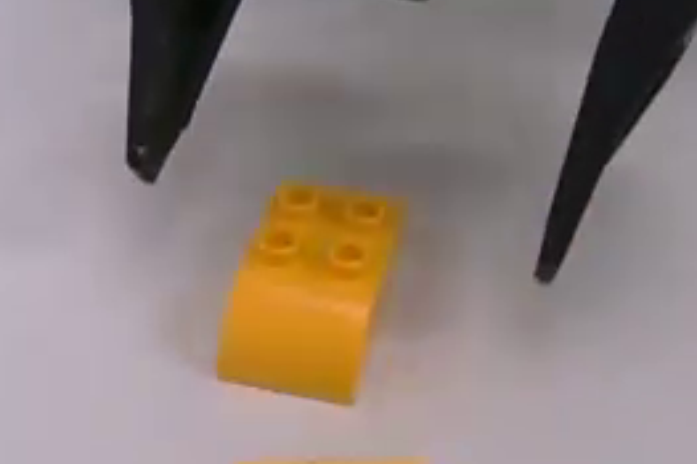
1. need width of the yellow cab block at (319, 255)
3.1 cm.
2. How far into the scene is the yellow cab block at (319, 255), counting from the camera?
23.5 cm.
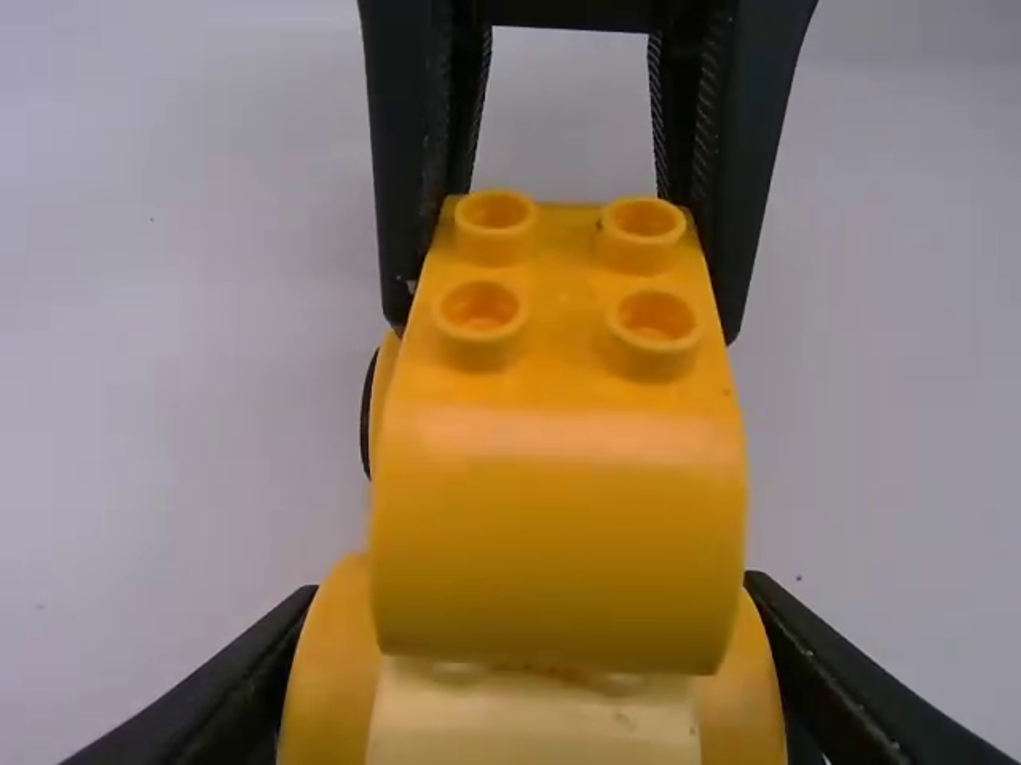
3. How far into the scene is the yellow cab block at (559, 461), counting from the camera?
5.6 cm.
